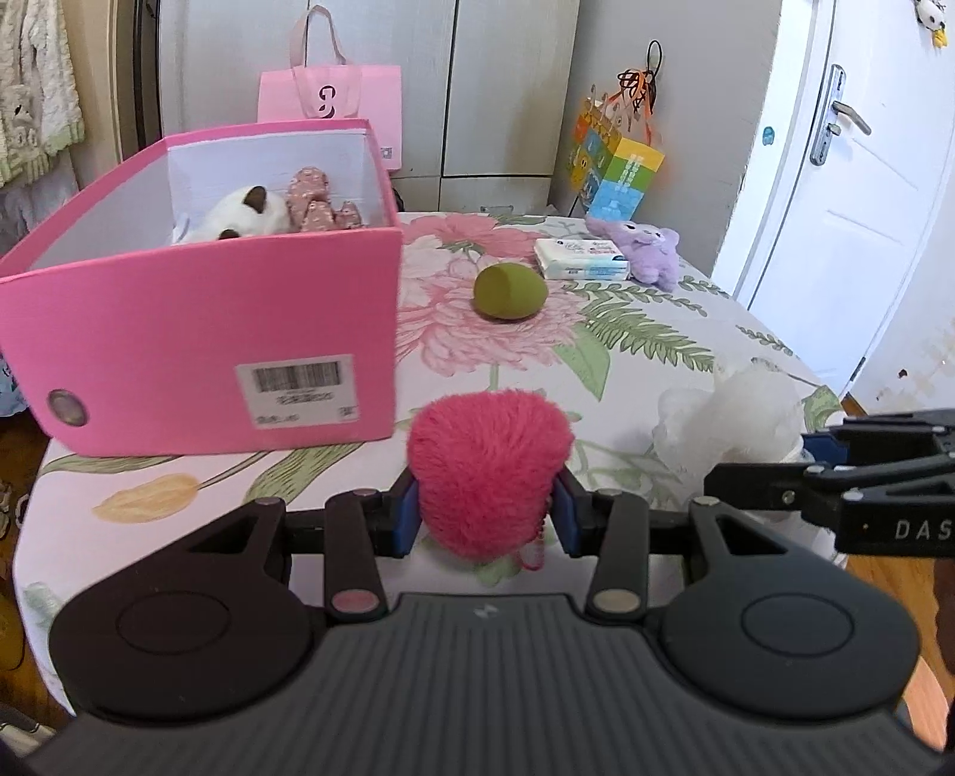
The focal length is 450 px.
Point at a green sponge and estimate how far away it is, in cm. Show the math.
Location: (511, 291)
Edge pixels: (472, 287), (546, 298)
Apparent span = sqrt((546 - 472)^2 + (298 - 287)^2) = 75 px
True span: about 5.4 cm
Distance from the camera = focal length * true span / apparent span = 450 * 5.4 / 75 = 32.4 cm
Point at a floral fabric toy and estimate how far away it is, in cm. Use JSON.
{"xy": [314, 194], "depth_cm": 30.4}
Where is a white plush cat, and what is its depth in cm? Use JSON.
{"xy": [245, 218], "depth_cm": 26.2}
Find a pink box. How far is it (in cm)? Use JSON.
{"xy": [209, 335], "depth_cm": 14.8}
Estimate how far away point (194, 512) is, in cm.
16.3
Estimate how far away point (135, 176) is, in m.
0.248
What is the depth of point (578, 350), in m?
0.298
